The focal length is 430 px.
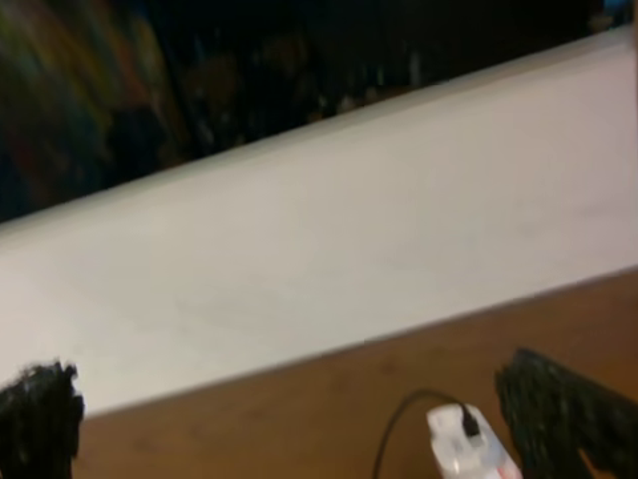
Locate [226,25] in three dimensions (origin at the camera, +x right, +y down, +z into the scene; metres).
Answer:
(-0.132, -0.305, 0.602)

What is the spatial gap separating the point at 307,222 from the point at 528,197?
13.79 inches

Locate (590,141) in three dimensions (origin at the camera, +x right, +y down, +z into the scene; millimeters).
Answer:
(411, -149, 695)

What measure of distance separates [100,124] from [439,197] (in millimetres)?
533

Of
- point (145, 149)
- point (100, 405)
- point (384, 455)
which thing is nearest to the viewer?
point (384, 455)

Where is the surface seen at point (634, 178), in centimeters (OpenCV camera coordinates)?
(49.3, -9.5, 72.5)

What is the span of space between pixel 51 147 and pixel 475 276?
713 millimetres

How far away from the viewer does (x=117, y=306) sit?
0.685 metres

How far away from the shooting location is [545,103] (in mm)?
667

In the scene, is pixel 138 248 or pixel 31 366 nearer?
pixel 138 248

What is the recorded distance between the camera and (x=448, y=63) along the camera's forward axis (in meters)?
0.655

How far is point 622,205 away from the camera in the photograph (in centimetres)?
73.9

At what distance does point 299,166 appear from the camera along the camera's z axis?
2.124 feet

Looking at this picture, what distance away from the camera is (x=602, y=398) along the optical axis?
0.075 metres

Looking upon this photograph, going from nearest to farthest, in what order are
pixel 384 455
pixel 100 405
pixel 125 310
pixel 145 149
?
pixel 384 455, pixel 145 149, pixel 125 310, pixel 100 405

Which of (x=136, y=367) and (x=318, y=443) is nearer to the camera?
(x=318, y=443)

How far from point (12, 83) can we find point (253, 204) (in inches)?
15.70

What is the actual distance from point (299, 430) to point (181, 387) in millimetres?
258

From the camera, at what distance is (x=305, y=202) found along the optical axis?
666 millimetres

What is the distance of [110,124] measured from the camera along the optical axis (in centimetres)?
62.5

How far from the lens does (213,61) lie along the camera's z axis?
0.615m

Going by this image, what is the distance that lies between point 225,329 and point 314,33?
19.12 inches

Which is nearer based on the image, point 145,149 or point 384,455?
point 384,455
